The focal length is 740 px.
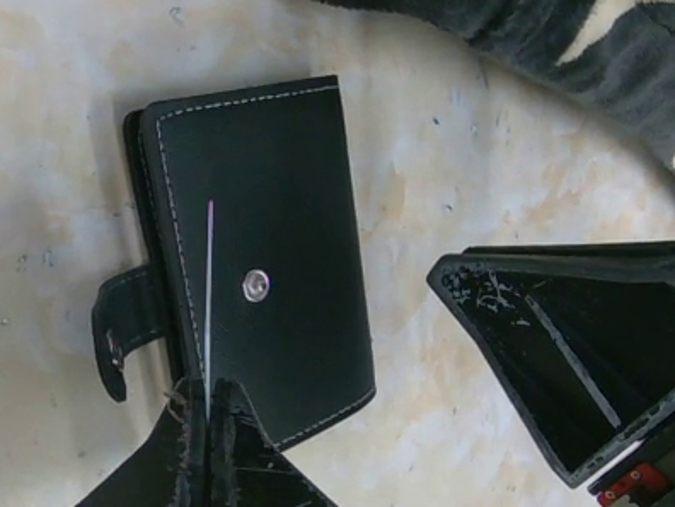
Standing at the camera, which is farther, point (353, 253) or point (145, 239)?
point (353, 253)

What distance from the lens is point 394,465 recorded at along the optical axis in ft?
0.950

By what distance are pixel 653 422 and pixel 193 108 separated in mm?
140

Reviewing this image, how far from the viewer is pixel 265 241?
0.679 ft

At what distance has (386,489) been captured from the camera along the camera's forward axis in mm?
287

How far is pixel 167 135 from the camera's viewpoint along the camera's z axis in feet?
0.601

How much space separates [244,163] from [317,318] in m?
0.053

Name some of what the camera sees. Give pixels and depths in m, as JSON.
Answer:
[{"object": "thin credit card", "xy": [208, 277], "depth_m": 0.193}, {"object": "card holder", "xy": [268, 258], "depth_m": 0.209}]

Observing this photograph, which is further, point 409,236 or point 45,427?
point 409,236

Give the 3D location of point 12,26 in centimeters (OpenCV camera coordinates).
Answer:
(-7.8, -5.5, 17.0)

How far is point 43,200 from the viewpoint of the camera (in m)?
0.177

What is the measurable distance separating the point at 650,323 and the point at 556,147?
0.172 meters

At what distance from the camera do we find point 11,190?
17.1 centimetres

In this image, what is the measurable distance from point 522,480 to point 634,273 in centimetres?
19.1

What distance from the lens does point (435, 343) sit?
30.5 cm

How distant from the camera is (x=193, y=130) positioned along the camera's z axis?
0.188m

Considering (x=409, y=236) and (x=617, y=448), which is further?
(x=409, y=236)

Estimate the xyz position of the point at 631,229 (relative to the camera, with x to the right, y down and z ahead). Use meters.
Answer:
(0.156, -0.012, 0.432)
